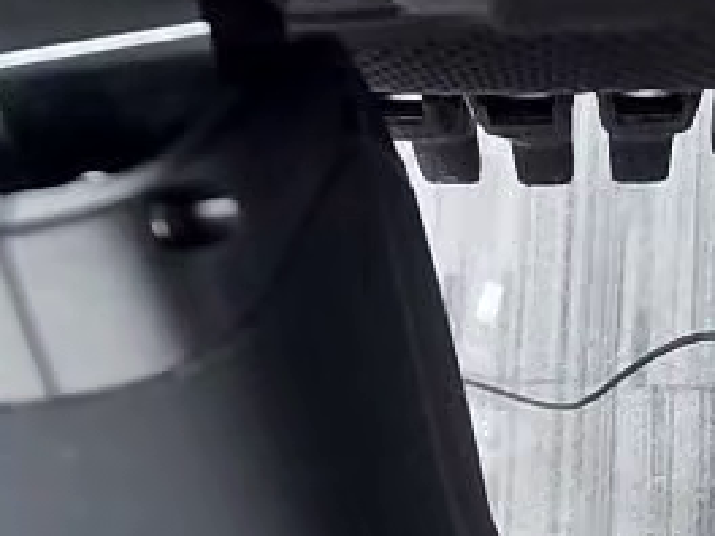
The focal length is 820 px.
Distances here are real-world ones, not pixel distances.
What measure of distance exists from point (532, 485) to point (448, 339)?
2.220 feet

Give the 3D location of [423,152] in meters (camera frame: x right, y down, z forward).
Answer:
(0.010, -0.018, 0.126)

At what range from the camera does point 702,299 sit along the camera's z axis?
0.620 m

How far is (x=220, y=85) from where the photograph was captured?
0.178ft

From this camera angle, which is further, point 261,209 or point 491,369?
point 491,369

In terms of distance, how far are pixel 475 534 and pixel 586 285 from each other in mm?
655

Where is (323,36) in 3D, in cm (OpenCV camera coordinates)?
(-0.2, -1.7, 6.4)

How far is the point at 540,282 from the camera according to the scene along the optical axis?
740mm

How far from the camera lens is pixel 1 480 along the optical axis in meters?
0.059

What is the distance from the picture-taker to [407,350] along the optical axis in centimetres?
6.5

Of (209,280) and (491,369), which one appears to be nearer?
(209,280)

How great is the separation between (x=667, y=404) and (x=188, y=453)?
63.5 cm

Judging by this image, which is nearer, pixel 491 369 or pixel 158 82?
pixel 158 82

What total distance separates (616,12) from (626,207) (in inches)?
26.21

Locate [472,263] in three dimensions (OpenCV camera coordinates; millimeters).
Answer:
(112, -4, 802)

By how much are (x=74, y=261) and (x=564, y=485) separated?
2.258 feet

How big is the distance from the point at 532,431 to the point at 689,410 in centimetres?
15.5

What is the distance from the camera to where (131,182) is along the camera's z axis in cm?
5.2

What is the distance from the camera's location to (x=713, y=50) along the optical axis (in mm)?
65

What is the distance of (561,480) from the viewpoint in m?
0.688

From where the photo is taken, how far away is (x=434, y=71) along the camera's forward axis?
0.243ft
